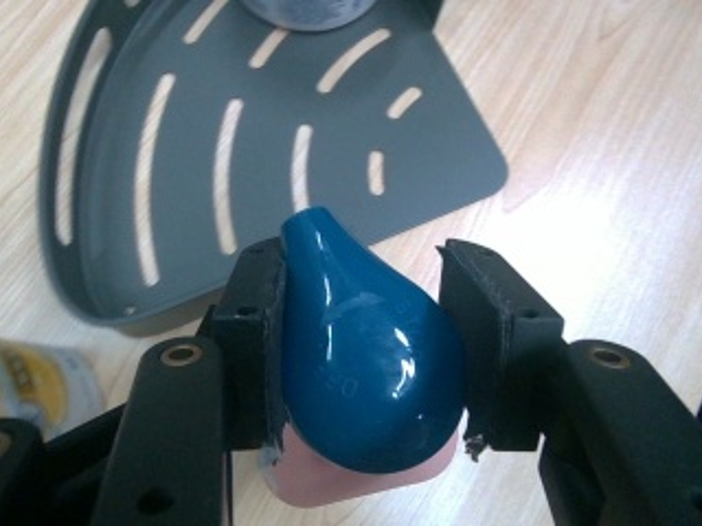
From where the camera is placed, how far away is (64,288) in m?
0.187

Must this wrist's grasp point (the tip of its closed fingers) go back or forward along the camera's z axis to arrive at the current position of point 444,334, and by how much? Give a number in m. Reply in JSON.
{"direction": "back", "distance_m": 0.019}

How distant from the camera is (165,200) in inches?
9.20

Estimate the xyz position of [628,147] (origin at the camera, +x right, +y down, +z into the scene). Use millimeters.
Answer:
(152, -63, 269)

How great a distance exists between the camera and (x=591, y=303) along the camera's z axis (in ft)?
0.806

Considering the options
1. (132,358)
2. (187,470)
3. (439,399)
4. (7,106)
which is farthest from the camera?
(7,106)

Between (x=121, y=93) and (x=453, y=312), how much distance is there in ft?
0.738

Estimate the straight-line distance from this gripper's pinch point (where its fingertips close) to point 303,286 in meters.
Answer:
0.020

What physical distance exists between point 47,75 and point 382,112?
183 mm

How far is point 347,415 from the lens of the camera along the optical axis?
0.288ft

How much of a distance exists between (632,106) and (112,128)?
0.285 metres

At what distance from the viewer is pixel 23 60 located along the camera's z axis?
0.246m

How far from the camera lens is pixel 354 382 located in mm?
88

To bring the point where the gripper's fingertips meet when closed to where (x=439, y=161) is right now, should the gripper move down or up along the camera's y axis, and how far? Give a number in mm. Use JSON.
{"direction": "up", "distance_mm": 60}

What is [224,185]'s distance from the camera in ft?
0.781

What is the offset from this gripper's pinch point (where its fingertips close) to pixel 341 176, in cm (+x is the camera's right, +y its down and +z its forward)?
(-0.9, -5.1, 13.2)

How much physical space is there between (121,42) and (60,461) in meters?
0.244

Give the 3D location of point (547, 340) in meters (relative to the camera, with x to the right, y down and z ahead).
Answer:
(0.031, 0.012, 0.078)

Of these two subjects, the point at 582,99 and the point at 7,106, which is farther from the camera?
the point at 582,99

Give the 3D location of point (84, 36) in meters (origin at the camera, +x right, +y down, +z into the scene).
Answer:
(-0.125, -0.107, 0.214)

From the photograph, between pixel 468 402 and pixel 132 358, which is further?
pixel 132 358

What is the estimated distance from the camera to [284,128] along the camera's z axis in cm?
24.9

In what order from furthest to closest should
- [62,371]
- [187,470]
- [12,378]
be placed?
[62,371], [12,378], [187,470]

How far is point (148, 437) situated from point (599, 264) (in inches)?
9.79

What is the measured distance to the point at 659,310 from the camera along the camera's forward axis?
248 millimetres

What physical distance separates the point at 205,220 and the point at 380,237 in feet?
0.289

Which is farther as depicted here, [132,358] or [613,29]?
[613,29]
